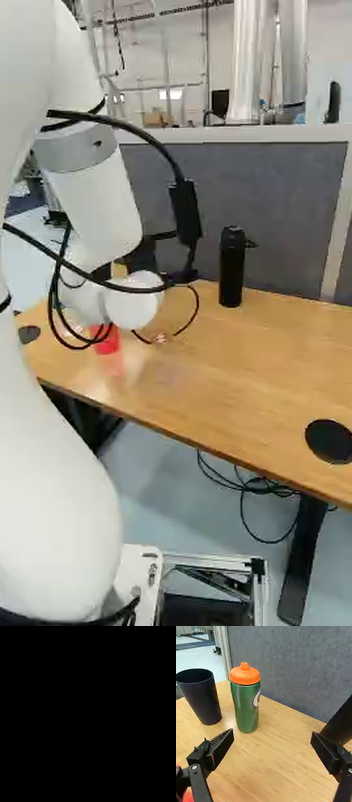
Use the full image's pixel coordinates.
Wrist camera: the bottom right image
the black cup @ (201, 696) aperture needed: 0.087m
